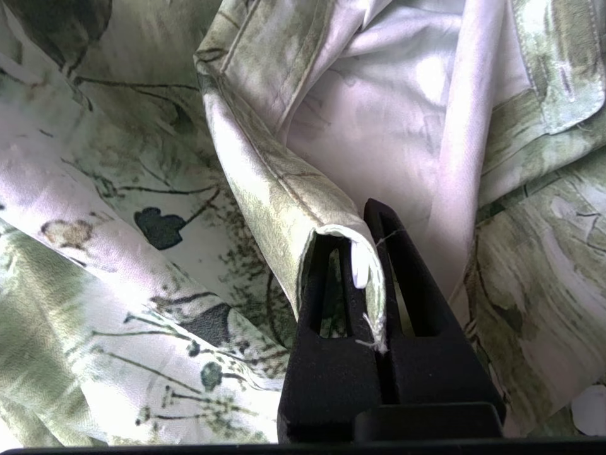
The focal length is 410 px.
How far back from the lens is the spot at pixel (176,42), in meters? About 0.159 m from the camera.
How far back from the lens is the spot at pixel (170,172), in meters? About 0.140 m from the camera.
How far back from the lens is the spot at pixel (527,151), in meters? About 0.187 m from the camera.
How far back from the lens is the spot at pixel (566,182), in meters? About 0.192 m from the camera.
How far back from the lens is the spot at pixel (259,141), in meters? About 0.142 m from the camera.
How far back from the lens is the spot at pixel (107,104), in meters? About 0.135 m from the camera.
